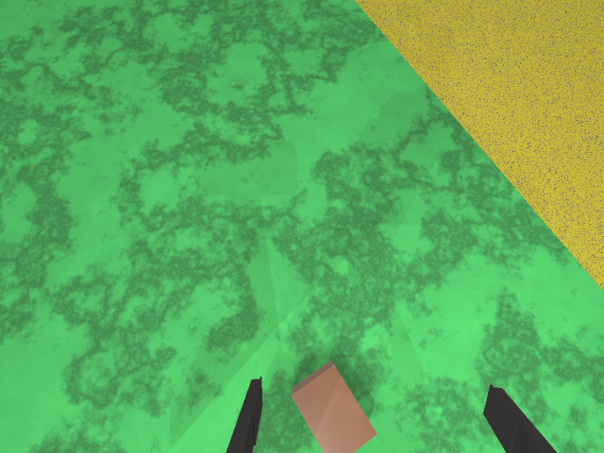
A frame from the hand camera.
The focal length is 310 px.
- Let me know the depth of the spot at pixel (172, 171). Roughly is fine.
- Approx. 38 cm.
- If you measured straight from the spot at pixel (172, 171) to the block seen at (332, 411) with a ruler, what would you get? Roughly is fine.
- Approx. 31 cm.
- How far apart, point to point, are the spot at pixel (132, 371) and the spot at pixel (504, 224)? Roughly is fine.
- Approx. 43 cm.
- I need to know which is nearer the camera, the block seen at (332, 411) or the spot at pixel (340, 158).
- The block seen at (332, 411).
- Guess how far the spot at pixel (575, 434) is from the lens. Roughly is fine.
- Approx. 29 cm.
- How far back from the lens is the spot at pixel (40, 190)? Roughly is fine.
- Approx. 38 cm.
- What's the camera depth reading for the spot at pixel (394, 425)? Roughly is fine.
- Approx. 30 cm.
- If I drew a straight line from the spot at pixel (394, 425) to the spot at pixel (575, 434), how long would it be? Roughly is fine.
- Approx. 17 cm.
